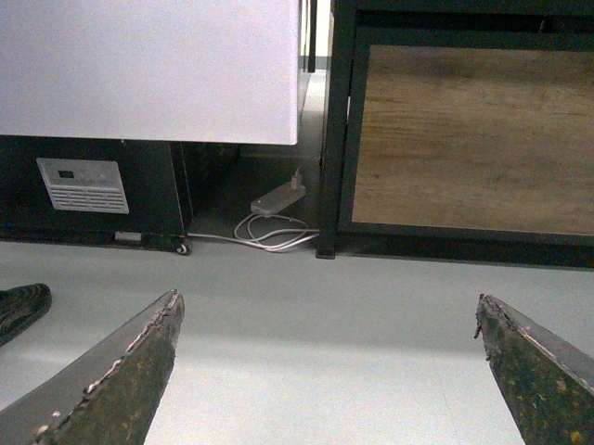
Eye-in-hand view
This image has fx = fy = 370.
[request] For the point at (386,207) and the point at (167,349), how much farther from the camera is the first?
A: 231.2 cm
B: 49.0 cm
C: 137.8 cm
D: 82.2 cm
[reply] D
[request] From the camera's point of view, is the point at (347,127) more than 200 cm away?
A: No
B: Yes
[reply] A
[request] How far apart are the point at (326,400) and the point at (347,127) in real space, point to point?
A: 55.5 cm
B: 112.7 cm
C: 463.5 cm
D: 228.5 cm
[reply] A
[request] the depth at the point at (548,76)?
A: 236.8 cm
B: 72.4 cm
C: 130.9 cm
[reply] B
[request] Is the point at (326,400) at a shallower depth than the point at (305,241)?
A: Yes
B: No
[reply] A
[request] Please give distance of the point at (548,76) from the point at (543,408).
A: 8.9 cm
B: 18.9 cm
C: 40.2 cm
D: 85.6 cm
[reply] D
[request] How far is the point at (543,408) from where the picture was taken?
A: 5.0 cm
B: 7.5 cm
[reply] B
